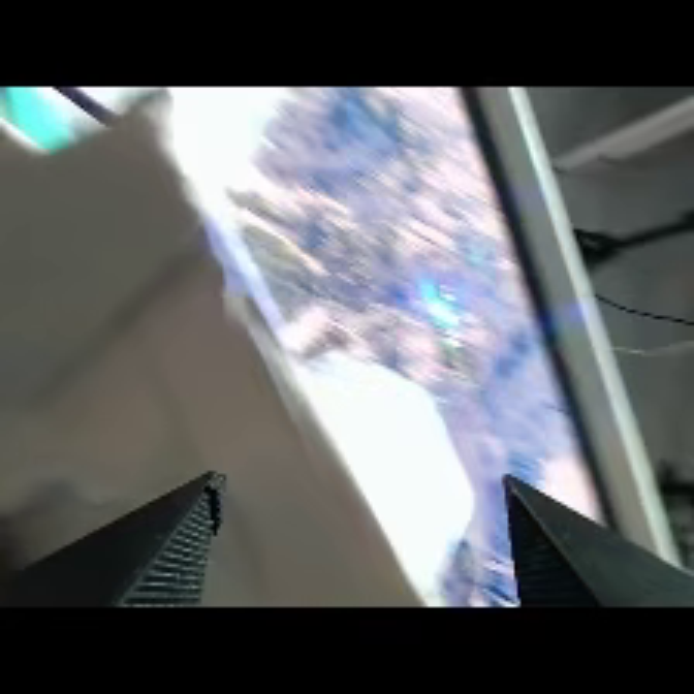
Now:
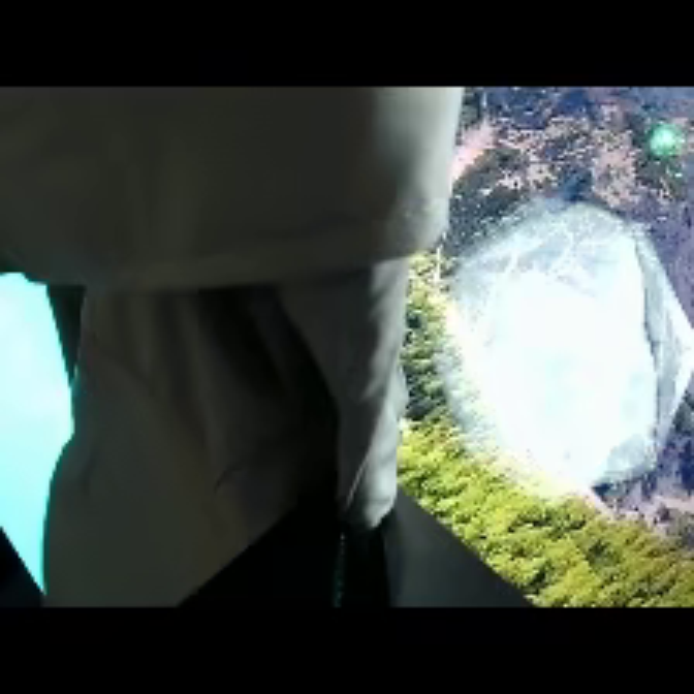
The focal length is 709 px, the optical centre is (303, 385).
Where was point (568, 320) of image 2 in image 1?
[379, 480]
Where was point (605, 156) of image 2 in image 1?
[409, 343]
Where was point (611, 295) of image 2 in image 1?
[413, 460]
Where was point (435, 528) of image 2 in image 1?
on the gripper
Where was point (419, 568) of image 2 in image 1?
on the gripper
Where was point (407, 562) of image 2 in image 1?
on the gripper
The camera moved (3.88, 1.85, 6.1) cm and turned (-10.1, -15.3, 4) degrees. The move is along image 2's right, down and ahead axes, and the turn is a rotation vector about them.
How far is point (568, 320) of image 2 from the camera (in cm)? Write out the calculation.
Same point in image 1: (379, 480)
Lens distortion: small
Without the rotation = (379, 480) rotated by (10.1, 15.3, -4) degrees = (583, 343)
Disparity in y = 343 − 320 = 23 px
Pixels from centre = 343 − 385 = -42 px
Depth = (focal length × move down − pixels from centre × move ahead) / disparity = (709 × 1.85 − (-42) × 6.1) / 23 = (1311.65 − (-256.2)) / 23 = 1567.85 / 23 = 68.2 cm
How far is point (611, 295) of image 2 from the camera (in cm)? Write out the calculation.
Same point in image 1: (413, 460)
Lens distortion: small
Without the rotation = (413, 460) rotated by (10.1, 15.3, -4) degrees = (621, 319)
Disparity in y = 319 − 295 = 24 px
Pixels from centre = 319 − 385 = -66 px
Depth = (focal length × move down − pixels from centre × move ahead) / disparity = (709 × 1.85 − (-66) × 6.1) / 24 = (1311.65 − (-402.6)) / 24 = 1714.25 / 24 = 71.4 cm
